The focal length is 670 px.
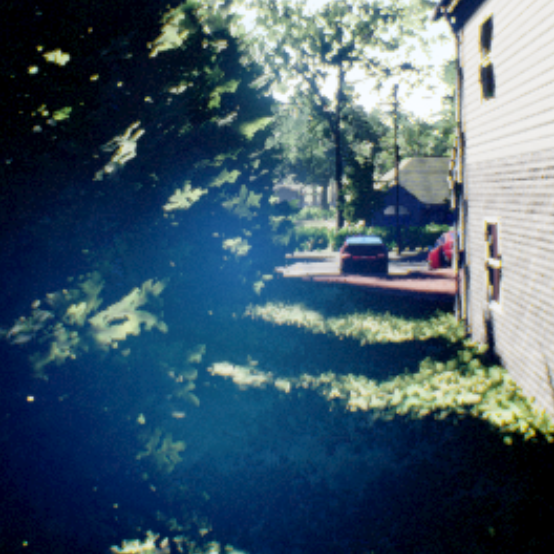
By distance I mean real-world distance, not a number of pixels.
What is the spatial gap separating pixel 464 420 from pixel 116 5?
811cm

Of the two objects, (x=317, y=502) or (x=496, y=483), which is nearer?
(x=496, y=483)

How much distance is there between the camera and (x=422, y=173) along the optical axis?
62.8 m

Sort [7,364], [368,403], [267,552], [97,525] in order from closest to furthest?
[97,525] < [7,364] < [267,552] < [368,403]

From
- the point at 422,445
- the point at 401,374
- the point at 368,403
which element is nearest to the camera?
the point at 422,445

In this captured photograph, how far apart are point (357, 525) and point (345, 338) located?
314 inches

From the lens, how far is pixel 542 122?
8.59 metres

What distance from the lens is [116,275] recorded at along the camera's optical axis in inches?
438

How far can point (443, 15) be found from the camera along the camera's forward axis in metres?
13.0

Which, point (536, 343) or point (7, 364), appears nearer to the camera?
point (7, 364)

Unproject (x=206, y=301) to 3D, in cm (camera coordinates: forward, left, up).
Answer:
(1167, 120, -33)

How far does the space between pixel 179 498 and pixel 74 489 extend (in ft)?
3.37

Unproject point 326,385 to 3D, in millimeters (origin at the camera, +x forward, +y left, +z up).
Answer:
(12555, -872, -1817)

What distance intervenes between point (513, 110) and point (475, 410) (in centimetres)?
433

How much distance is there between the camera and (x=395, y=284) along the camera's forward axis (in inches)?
819

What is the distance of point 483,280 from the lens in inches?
489

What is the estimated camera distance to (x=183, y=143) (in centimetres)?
1159

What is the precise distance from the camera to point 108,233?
38.6 ft

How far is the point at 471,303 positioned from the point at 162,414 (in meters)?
9.02

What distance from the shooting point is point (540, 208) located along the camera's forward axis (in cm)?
895

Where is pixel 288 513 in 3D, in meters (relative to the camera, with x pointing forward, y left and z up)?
(8.28, -0.12, -2.59)

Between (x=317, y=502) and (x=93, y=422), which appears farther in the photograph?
(x=317, y=502)

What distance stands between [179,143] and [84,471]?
706 centimetres
